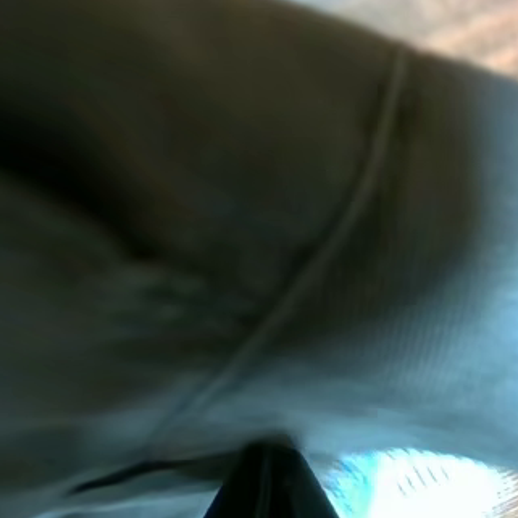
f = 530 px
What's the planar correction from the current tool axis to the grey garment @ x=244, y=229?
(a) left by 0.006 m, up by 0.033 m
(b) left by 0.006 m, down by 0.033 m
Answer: (a)
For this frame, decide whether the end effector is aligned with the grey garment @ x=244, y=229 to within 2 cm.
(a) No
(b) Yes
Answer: (a)
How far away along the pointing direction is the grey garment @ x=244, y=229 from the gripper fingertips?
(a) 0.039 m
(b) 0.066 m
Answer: (a)
